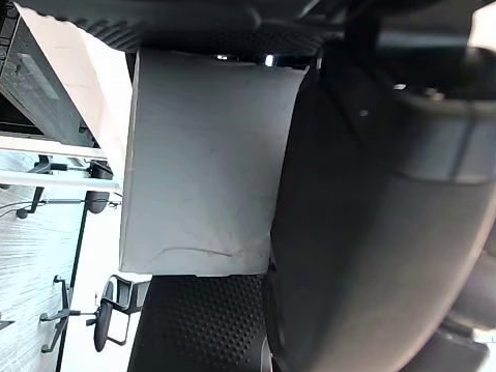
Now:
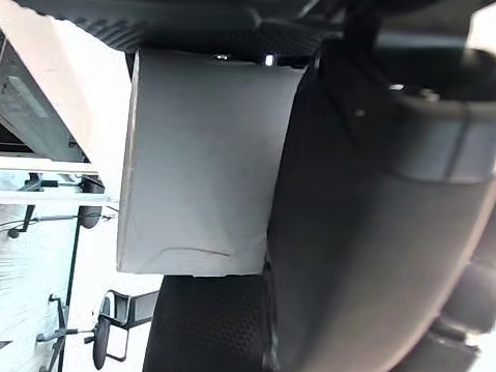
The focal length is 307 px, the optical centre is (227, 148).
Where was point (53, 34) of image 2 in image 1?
hidden
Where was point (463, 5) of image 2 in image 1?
on the gripper
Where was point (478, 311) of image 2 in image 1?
moved
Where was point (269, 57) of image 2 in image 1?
on the gripper
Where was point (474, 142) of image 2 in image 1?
moved
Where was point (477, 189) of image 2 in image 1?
on the gripper
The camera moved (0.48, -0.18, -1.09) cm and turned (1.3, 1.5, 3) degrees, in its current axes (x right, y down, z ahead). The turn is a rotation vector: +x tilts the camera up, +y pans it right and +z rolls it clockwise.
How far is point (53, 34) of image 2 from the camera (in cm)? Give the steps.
Match in image 1: hidden, so can't triangulate
Depth ~ 23.2 cm
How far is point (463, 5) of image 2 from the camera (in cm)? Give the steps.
Match in image 1: it moves with the camera, so can't triangulate
Depth ~ 4.4 cm
